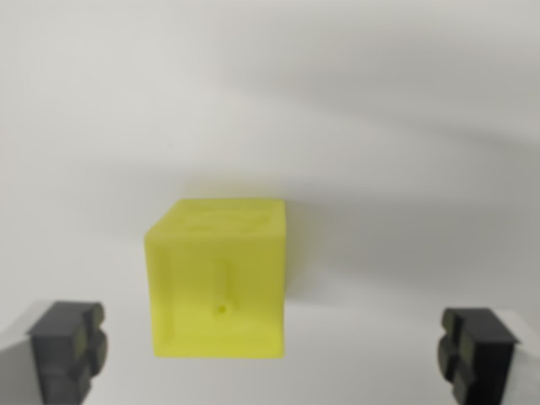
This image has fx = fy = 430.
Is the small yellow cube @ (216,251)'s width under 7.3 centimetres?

yep

